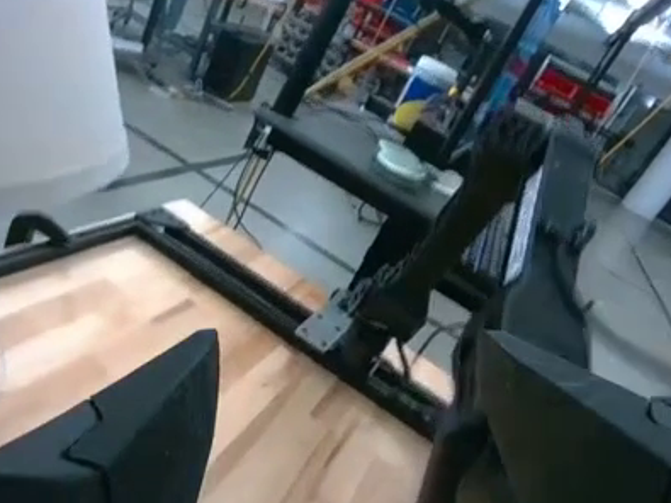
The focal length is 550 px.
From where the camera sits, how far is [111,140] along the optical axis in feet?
0.931

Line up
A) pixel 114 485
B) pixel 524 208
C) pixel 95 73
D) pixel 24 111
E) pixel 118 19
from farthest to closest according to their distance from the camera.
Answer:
1. pixel 118 19
2. pixel 524 208
3. pixel 95 73
4. pixel 24 111
5. pixel 114 485

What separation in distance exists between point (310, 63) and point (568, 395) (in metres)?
1.101

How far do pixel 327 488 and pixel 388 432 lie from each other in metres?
0.141

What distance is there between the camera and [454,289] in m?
1.048

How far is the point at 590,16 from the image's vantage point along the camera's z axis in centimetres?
465.3

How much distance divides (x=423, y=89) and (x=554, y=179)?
1.075m

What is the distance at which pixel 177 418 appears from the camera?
7.8cm

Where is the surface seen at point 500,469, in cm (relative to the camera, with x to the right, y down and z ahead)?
(8.1, 10.8, 27.5)

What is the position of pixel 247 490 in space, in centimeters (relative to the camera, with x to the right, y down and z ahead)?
(-8.4, 22.5, 50.9)

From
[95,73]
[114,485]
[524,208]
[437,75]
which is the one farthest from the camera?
[437,75]

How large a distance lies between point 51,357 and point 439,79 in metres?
1.148

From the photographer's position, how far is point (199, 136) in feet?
12.841

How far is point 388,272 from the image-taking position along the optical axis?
661mm

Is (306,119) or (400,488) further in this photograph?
(306,119)

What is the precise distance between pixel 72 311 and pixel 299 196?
3.166m

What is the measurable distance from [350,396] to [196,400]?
0.635m

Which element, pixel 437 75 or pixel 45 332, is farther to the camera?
pixel 437 75

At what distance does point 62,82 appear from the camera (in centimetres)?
23.7

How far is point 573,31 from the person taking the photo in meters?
4.738

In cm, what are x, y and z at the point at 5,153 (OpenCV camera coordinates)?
(-13.5, -4.0, 21.7)

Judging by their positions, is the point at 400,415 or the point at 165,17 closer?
the point at 400,415

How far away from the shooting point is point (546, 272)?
0.359 m
